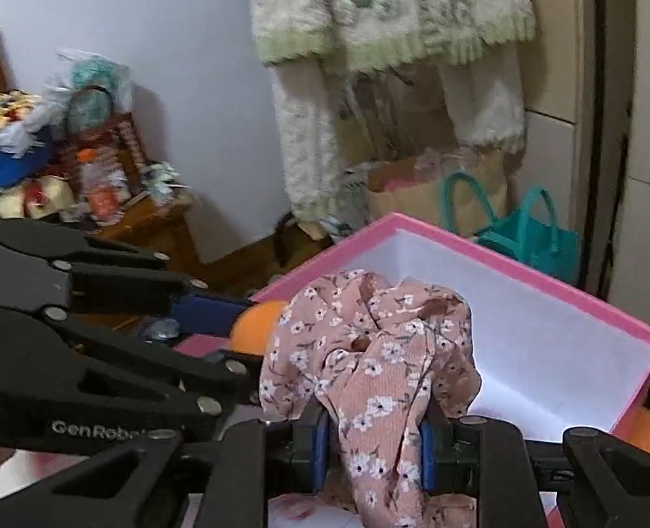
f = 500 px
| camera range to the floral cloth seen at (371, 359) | 0.121 meters |
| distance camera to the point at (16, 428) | 0.108 meters |
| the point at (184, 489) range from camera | 0.085 meters |
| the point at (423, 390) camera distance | 0.114 meters |
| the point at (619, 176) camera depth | 0.934 meters |
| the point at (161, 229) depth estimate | 1.079 meters |
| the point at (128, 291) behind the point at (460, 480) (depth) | 0.109 meters |
